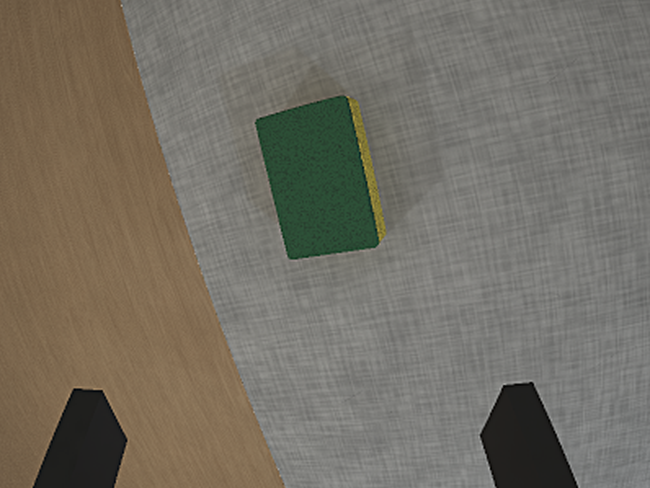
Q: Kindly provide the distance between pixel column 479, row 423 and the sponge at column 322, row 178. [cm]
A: 25.8 centimetres
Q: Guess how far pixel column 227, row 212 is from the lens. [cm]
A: 38.0 centimetres or so.
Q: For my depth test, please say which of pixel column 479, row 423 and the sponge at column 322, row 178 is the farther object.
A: That's pixel column 479, row 423.
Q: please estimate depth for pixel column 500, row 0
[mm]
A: 272 millimetres.
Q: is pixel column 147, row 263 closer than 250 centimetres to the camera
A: Yes.
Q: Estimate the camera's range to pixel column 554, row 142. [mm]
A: Approximately 287 millimetres.
